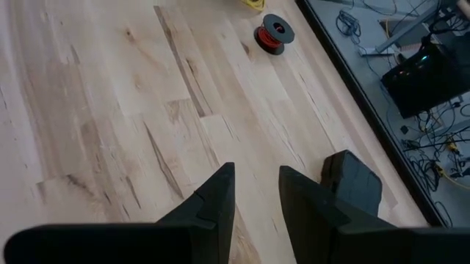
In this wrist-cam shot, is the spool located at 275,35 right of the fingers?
yes

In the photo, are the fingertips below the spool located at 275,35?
yes

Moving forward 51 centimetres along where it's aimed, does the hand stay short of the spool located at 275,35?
no

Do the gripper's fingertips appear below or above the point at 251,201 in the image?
above

